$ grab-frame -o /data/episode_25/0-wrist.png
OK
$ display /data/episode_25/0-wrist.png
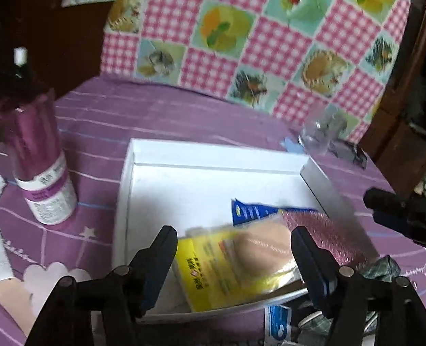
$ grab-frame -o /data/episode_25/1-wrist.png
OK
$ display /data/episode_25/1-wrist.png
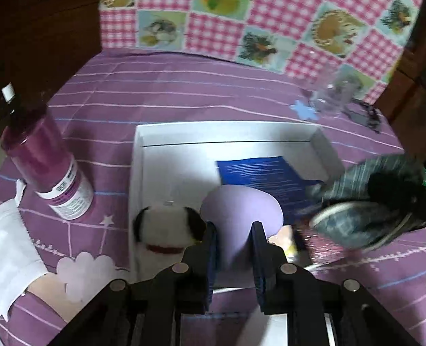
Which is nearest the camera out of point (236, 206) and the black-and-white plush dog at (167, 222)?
point (236, 206)
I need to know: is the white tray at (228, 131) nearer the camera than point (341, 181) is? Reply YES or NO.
NO
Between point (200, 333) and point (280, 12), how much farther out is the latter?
160 mm
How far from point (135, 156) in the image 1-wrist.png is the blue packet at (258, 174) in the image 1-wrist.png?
147 mm
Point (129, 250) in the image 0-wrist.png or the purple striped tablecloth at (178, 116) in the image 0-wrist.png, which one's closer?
point (129, 250) in the image 0-wrist.png
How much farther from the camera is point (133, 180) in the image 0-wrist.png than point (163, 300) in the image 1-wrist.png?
183 mm
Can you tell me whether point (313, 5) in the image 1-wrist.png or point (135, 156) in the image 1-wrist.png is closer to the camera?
point (135, 156) in the image 1-wrist.png
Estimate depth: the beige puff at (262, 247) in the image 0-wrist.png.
169 mm
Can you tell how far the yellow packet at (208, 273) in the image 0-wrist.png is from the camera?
155 mm
